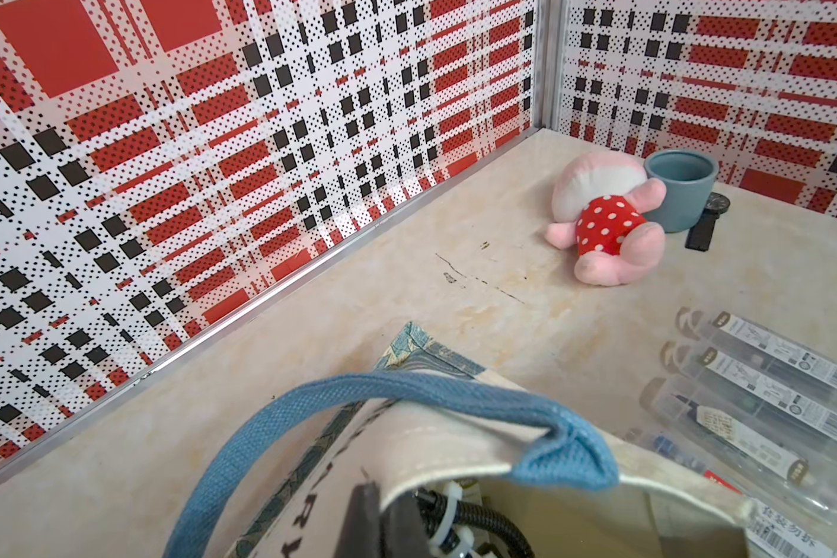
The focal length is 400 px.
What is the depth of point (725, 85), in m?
0.554
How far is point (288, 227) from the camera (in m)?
0.614
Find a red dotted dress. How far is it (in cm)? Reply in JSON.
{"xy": [607, 220], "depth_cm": 46.1}
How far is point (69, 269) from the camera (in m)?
0.466
